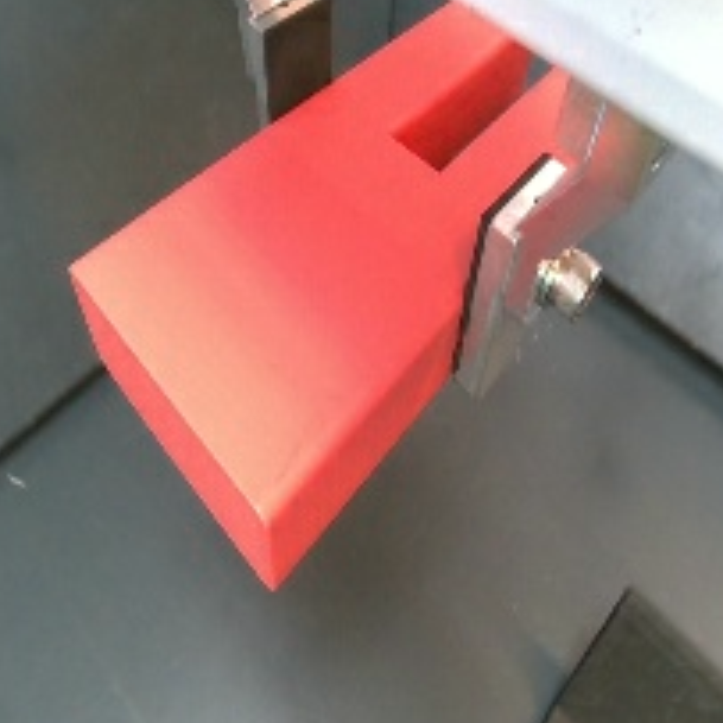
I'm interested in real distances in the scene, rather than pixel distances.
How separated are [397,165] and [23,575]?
0.183 meters

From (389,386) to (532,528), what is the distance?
141 millimetres

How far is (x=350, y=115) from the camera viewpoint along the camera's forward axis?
15.8 centimetres

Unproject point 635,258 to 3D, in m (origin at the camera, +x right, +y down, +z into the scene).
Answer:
(0.135, -0.038, 0.277)

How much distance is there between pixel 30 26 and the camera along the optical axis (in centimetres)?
22.4

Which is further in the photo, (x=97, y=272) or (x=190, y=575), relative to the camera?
(x=190, y=575)

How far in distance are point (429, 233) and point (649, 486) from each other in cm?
16.4

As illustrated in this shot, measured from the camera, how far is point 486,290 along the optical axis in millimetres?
119

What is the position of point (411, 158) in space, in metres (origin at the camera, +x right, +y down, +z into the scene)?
(0.013, -0.041, 0.150)

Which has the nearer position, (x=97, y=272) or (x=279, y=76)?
(x=97, y=272)

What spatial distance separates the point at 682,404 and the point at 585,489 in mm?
64

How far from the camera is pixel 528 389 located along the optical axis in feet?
0.858

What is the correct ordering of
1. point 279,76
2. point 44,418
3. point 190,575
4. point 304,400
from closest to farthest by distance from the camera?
1. point 304,400
2. point 279,76
3. point 190,575
4. point 44,418

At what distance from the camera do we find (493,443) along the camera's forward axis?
0.248 metres

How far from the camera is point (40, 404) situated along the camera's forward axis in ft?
0.761

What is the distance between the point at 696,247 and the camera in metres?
0.265

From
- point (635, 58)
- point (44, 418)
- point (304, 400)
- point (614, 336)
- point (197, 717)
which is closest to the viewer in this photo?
point (635, 58)

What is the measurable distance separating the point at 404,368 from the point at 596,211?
4.3cm

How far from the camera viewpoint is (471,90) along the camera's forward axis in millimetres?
179

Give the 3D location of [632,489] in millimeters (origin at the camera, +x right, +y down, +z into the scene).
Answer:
(116, 41, 241)

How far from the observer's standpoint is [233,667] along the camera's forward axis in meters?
0.199

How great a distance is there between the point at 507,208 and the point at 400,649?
14.0 centimetres

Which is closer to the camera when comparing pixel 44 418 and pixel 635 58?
pixel 635 58
